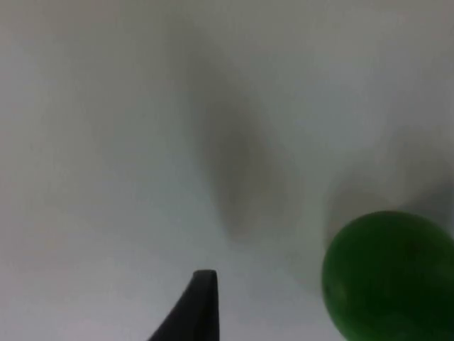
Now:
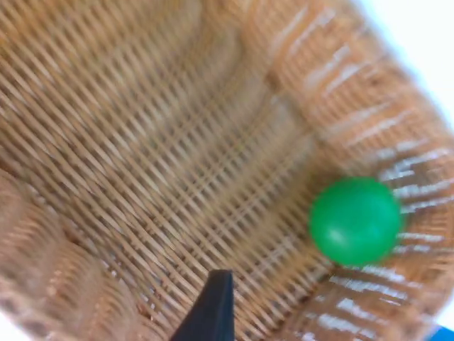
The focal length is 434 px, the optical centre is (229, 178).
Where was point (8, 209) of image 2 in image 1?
out of view
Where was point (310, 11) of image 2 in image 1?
out of view
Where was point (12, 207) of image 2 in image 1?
out of view
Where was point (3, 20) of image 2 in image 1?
out of view
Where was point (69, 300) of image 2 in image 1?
out of view
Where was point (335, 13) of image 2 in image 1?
out of view
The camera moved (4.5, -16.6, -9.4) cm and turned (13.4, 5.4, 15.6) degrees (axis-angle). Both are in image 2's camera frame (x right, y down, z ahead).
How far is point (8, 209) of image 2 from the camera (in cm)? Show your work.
Same point in image 1: out of view, so can't triangulate
Depth by eye ~ 20.0 cm
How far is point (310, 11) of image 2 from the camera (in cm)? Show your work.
Same point in image 1: out of view, so can't triangulate
Depth by eye ~ 20.0 cm
